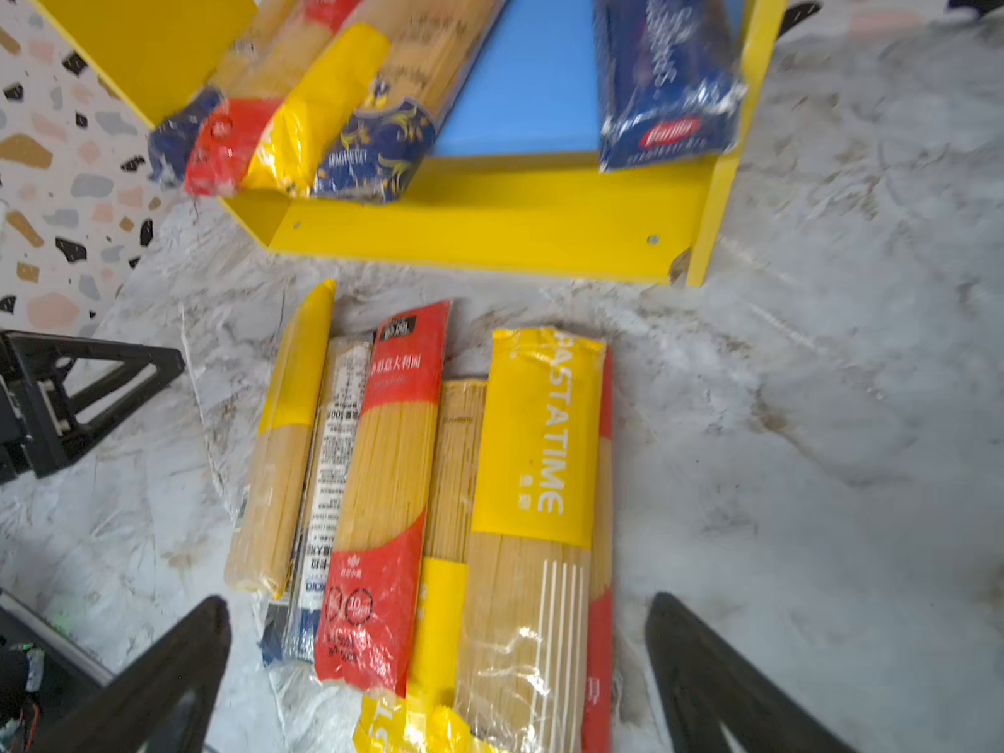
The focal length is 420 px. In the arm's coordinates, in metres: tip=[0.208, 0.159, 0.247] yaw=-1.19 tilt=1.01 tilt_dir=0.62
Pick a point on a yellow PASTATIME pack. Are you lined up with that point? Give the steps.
Yellow PASTATIME pack: at (534, 497)
Where the gripper would land if it went straight down: (542, 620)
Gap right in the picture ≈ 0.002 m
Gap up in the picture ≈ 0.065 m
Picture right, in the arm's axes = (cos(yaw), sin(yaw)) = (cos(-1.19), sin(-1.19)) = (0.372, -0.928)
Picture up, in the arm's axes = (-sin(yaw), cos(yaw)) = (0.928, 0.372)
Move = gap right × picture right + gap up × picture up = 0.002 × (0.372, -0.928) + 0.065 × (0.928, 0.372) = (0.061, 0.022) m
Target = tip + move = (0.208, 0.159) + (0.061, 0.022) = (0.269, 0.181) m
Distance to move = √(0.061² + 0.022²) = 0.065 m
Lined up (within 0.02 m)? 0.065 ≥ 0.02, so no
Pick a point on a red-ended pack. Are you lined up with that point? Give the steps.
Red-ended pack: at (366, 632)
Where the gripper would land if it went straight down: (542, 620)
Gap right in the picture ≈ -0.114 m
Gap up in the picture ≈ -0.006 m
Picture right, in the arm's axes = (cos(yaw), sin(yaw)) = (cos(-1.19), sin(-1.19)) = (0.372, -0.928)
Picture up, in the arm's axes = (-sin(yaw), cos(yaw)) = (0.928, 0.372)
Move = gap right × picture right + gap up × picture up = -0.114 × (0.372, -0.928) + (-0.006) × (0.928, 0.372) = (-0.048, 0.104) m
Target = tip + move = (0.208, 0.159) + (-0.048, 0.104) = (0.160, 0.263) m
Distance to move = √((-0.048)² + 0.104²) = 0.115 m
Lined up (within 0.02 m)? 0.115 ≥ 0.02, so no
